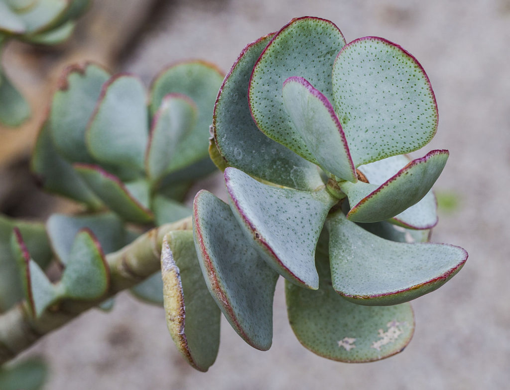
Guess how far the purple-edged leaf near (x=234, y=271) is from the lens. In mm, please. 264
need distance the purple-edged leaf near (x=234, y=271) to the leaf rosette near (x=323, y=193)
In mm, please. 44
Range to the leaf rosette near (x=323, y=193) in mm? 284
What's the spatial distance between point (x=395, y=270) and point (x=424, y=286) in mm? 25
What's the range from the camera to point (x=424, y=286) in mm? 245
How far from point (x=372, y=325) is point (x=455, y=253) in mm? 52
